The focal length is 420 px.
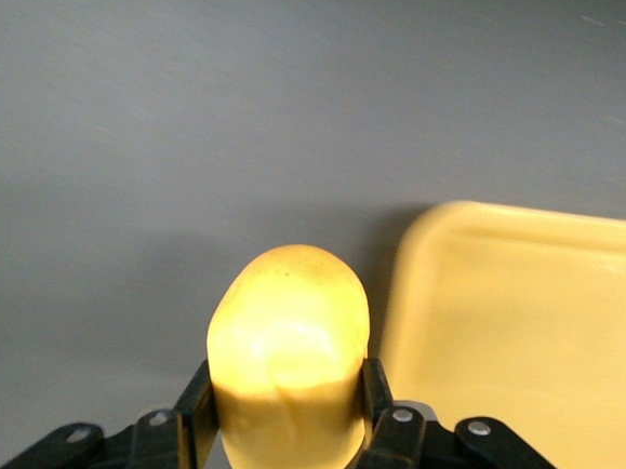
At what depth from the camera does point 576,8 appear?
0.24 meters

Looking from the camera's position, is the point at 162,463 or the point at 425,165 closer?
the point at 162,463

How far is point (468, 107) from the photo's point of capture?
24.8cm

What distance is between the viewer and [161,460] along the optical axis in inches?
3.58

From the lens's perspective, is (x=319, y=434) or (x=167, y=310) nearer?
(x=319, y=434)

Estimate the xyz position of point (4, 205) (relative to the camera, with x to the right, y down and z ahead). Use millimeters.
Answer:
(-184, -17, 250)

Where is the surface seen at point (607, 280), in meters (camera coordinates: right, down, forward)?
(0.194, 0.030, 0.271)

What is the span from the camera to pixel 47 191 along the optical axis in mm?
250

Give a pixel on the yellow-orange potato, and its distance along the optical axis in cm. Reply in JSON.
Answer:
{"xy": [289, 334], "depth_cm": 13.2}

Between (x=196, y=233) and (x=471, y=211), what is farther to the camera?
(x=196, y=233)

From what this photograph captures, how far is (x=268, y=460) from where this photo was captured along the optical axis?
0.443 ft

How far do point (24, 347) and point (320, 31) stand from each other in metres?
0.27

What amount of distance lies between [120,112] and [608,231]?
0.968 feet

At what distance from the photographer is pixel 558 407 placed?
291 millimetres

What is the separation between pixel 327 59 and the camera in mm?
240

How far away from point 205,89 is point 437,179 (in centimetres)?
14.7

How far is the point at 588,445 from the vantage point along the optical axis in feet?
0.98

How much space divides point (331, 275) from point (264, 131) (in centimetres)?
13.0
